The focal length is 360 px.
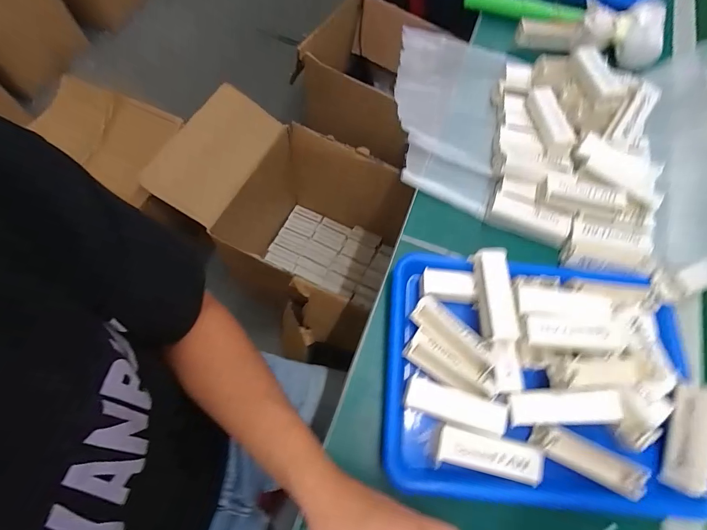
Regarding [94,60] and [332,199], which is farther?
[94,60]

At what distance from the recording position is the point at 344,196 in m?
1.111

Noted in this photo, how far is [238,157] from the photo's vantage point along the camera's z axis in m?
1.016

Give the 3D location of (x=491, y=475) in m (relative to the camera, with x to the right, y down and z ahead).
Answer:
(0.138, 0.210, 0.359)

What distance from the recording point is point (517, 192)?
19.12 inches

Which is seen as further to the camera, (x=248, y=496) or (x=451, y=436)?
(x=248, y=496)

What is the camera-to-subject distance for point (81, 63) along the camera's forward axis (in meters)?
1.420

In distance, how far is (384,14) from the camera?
1182mm

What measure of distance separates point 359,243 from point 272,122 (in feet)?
1.527

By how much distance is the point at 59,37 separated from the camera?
1.374 metres

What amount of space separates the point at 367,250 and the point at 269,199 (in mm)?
363

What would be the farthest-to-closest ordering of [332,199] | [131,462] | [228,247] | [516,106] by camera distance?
[332,199], [228,247], [516,106], [131,462]

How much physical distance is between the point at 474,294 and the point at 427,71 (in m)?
0.383

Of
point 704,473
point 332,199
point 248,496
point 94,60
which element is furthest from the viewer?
point 94,60

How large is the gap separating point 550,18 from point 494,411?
0.657 metres

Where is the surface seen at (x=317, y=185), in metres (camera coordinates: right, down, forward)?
(-0.111, -0.244, 1.110)

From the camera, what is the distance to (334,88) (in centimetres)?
204.4

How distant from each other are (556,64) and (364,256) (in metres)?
0.757

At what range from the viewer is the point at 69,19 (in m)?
1.368

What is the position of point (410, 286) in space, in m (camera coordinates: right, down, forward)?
(0.074, 0.027, 0.465)

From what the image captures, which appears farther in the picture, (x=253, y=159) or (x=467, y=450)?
(x=253, y=159)

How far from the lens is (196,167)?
1.029m

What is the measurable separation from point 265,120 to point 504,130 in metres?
0.625
